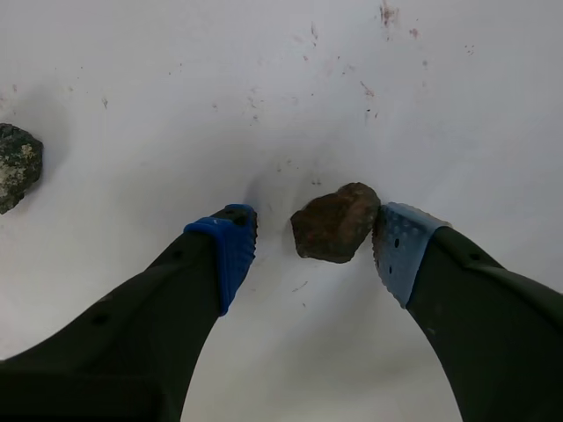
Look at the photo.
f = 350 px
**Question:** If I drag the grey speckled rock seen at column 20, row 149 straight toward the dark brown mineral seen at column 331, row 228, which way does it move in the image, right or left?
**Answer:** right

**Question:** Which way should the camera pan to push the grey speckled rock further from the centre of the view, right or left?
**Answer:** right

